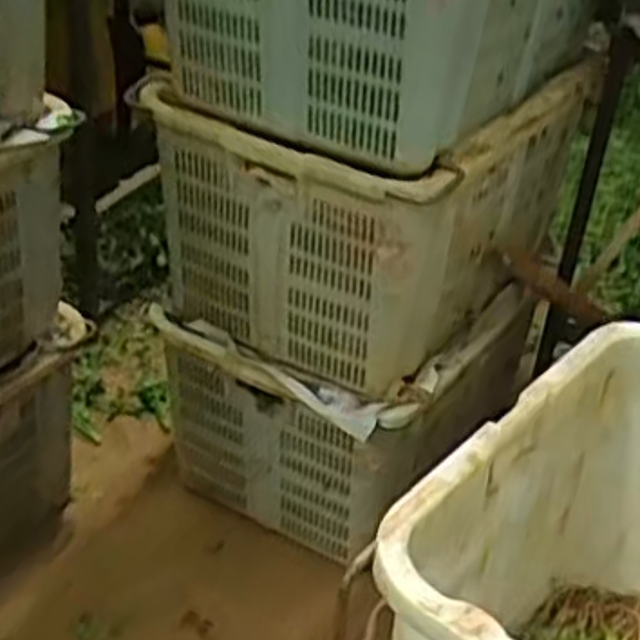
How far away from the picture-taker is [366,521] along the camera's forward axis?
1.60 meters

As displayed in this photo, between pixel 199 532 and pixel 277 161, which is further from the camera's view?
pixel 199 532

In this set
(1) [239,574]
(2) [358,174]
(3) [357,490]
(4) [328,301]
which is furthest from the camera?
(1) [239,574]

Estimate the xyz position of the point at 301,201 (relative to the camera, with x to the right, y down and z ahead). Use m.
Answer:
(-0.024, -0.153, 1.358)

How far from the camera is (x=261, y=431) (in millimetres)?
1641

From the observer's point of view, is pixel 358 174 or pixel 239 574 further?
pixel 239 574

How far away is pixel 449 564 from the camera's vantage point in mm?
858

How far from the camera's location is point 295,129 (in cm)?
131.7

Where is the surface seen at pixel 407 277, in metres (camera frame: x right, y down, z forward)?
(0.113, -0.054, 1.331)

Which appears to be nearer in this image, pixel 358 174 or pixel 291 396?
pixel 358 174

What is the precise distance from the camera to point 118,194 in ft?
7.43

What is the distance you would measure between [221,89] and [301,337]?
357 millimetres

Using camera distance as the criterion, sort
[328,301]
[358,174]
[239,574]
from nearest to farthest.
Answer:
1. [358,174]
2. [328,301]
3. [239,574]

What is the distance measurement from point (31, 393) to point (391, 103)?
69.8cm

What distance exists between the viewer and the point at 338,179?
1301 mm

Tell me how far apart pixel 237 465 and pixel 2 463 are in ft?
1.21

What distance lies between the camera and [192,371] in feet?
5.37

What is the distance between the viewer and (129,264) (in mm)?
2331

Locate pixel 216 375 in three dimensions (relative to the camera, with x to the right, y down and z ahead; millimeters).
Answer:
(-159, 85, 1599)

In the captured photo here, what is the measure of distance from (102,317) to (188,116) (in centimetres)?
103.5

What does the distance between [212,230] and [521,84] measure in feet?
1.74

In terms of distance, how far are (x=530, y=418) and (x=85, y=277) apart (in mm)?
1498

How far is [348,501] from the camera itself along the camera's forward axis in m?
1.60
